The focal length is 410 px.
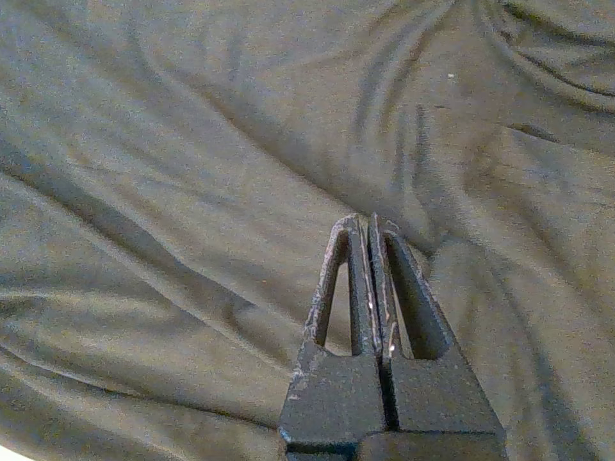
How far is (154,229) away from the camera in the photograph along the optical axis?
0.233 metres

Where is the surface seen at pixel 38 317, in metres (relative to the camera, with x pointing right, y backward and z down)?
(-0.163, -0.256, 0.053)

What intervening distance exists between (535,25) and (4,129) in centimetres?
29.2

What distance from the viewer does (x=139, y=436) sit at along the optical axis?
9.51 inches

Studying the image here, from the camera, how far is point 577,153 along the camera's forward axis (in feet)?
0.505

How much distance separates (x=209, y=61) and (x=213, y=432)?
8.06 inches

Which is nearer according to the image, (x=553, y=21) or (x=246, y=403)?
(x=553, y=21)

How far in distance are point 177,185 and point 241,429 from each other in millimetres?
140

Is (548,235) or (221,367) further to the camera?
(221,367)

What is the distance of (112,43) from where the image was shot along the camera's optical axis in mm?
231

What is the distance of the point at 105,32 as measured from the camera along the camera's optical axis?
0.232m

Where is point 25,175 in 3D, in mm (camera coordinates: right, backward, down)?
(-167, -252, -33)

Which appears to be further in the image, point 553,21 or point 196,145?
point 196,145

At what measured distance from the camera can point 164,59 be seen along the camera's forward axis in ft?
0.744

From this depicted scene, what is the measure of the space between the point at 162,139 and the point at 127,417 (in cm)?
16.1

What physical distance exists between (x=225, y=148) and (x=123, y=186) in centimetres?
6.5

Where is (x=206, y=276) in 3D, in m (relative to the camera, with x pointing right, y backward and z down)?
(-0.056, -0.234, 0.026)

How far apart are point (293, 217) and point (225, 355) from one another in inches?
3.45

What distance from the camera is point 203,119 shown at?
22.2cm

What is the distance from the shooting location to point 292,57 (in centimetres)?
21.2

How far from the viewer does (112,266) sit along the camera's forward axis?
0.246 meters
